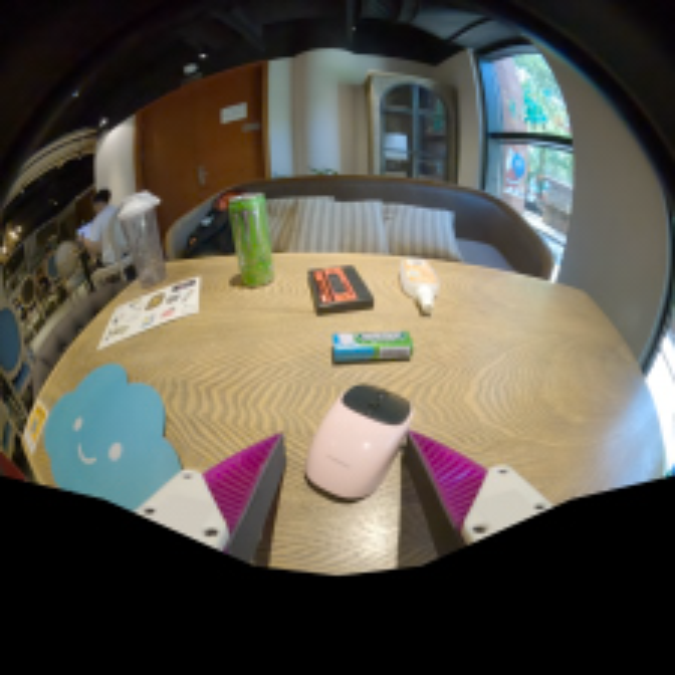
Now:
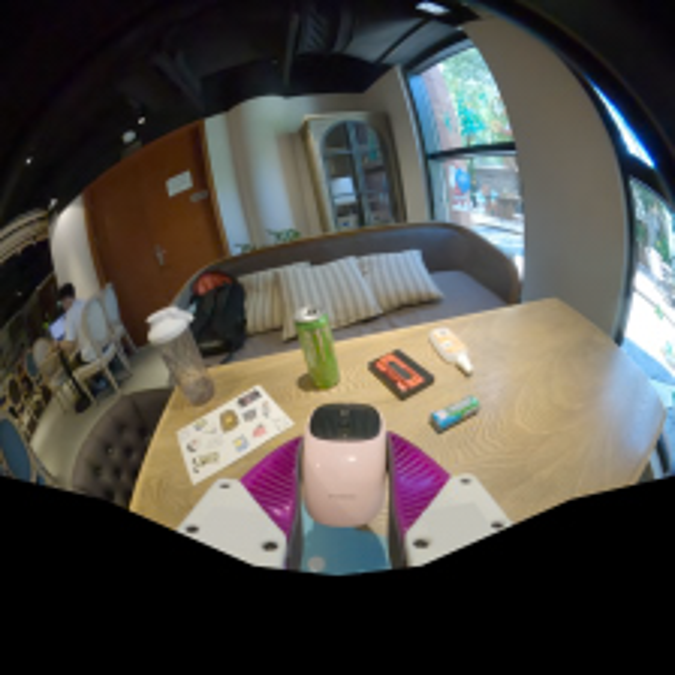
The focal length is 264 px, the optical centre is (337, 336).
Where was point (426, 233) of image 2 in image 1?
[464, 198]
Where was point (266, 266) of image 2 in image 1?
[290, 194]
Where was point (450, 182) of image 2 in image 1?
[506, 164]
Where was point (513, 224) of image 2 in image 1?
[563, 221]
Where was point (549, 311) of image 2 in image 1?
[571, 297]
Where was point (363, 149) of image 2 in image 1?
[423, 112]
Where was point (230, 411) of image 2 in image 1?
[162, 294]
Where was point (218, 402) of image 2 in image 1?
[160, 286]
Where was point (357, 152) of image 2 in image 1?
[416, 113]
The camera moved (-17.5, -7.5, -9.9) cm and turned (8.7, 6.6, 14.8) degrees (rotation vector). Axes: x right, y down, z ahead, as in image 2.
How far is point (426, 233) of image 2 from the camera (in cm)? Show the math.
Same point in image 1: (464, 198)
Lens distortion: too large to triangulate
Depth ≈ 141.5 cm
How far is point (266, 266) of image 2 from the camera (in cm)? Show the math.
Same point in image 1: (290, 194)
Lens distortion: too large to triangulate
Depth ≈ 149.0 cm
